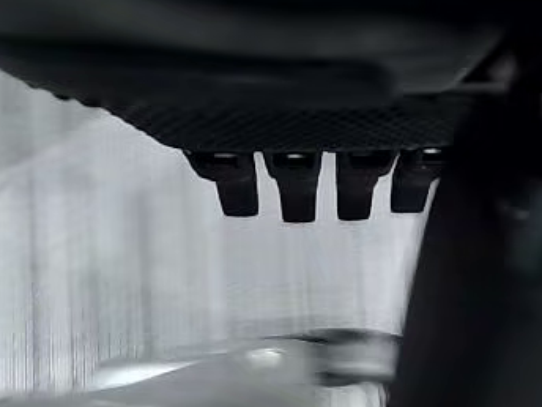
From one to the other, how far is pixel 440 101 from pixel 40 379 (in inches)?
24.93

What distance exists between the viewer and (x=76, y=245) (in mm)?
620

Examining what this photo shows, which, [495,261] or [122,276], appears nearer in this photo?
[495,261]

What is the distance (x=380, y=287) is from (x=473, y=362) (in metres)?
0.65

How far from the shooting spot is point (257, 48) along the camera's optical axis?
0.05 metres

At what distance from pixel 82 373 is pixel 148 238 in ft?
0.59

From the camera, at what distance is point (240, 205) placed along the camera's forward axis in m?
0.16

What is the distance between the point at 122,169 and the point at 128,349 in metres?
0.23

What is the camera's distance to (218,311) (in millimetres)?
626

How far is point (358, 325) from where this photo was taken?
0.65 meters

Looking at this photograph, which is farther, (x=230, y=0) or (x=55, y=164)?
(x=55, y=164)

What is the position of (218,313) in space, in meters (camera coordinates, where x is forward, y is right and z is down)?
(0.625, -0.068, 0.144)

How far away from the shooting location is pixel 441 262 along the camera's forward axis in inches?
2.15

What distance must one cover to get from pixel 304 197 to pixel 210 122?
0.09 m

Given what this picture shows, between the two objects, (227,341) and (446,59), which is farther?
(227,341)

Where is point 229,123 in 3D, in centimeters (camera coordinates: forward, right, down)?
(6.4, -0.5, -1.0)

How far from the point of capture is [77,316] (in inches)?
23.54

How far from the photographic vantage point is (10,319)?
1.923 ft

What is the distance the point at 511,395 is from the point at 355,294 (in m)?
0.64

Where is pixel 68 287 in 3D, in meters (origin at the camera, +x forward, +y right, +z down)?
(0.605, -0.243, 0.105)

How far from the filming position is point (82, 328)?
595mm
